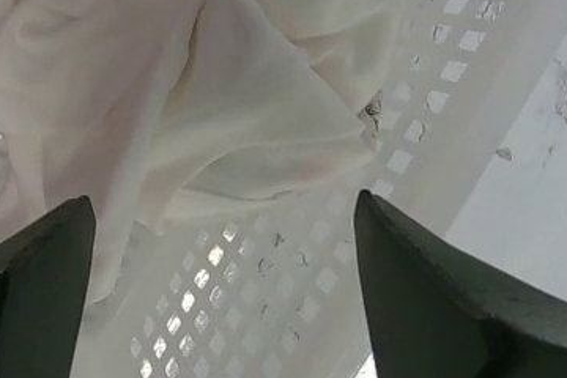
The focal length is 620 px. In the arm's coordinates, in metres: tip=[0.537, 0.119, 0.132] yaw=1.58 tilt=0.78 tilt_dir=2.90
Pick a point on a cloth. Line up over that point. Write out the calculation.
Cloth: pixel (175, 51)
Going straight down, the gripper lands at: (191, 179)
Offset right in the picture ≈ -0.007 m
Offset up in the picture ≈ 0.038 m
Picture right, in the arm's axes = (cos(yaw), sin(yaw)) = (cos(1.58), sin(1.58)) = (-0.009, 1.000)
Picture up, in the arm's axes = (-sin(yaw), cos(yaw)) = (-1.000, -0.009)
Move = offset right × picture right + offset up × picture up = -0.007 × (-0.009, 1.000) + 0.038 × (-1.000, -0.009) = (-0.038, -0.007) m
Goal = tip + move = (0.537, 0.119) + (-0.038, -0.007) = (0.499, 0.112) m
Distance to move = √((-0.038)² + (-0.007)²) = 0.039 m
Lined up already (within 0.02 m)? 0.039 ≥ 0.02, so no
